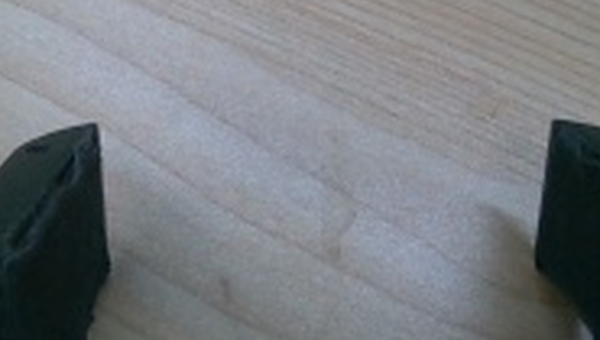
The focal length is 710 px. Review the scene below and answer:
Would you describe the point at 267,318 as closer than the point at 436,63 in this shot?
Yes

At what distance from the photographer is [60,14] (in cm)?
12.7

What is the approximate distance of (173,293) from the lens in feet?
0.35

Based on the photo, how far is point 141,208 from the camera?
0.11 meters

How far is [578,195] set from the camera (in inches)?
3.28

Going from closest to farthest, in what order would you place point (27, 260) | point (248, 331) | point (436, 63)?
point (27, 260) < point (248, 331) < point (436, 63)

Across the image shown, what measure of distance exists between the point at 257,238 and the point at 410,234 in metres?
0.02

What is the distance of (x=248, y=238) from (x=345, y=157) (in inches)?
0.83

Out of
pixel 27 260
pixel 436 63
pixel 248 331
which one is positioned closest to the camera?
pixel 27 260

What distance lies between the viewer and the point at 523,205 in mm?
114

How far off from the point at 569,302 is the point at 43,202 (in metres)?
0.08

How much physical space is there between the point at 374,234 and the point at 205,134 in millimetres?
32

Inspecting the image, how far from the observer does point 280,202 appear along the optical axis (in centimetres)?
11.3

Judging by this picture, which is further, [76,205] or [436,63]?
[436,63]

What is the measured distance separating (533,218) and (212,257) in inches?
1.98

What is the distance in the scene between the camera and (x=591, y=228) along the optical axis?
8.1cm

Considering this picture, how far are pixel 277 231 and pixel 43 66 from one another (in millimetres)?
52

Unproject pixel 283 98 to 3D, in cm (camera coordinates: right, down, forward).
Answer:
(-0.3, -1.2, 12.1)

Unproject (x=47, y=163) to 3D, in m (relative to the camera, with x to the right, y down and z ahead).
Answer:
(-0.028, -0.001, 0.077)

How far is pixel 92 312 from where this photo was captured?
0.338 ft

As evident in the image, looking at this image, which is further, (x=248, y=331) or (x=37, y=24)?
(x=37, y=24)

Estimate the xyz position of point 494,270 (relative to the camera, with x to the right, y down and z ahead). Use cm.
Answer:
(2.9, 1.5, 10.9)

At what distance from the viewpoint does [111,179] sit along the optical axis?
0.11 meters
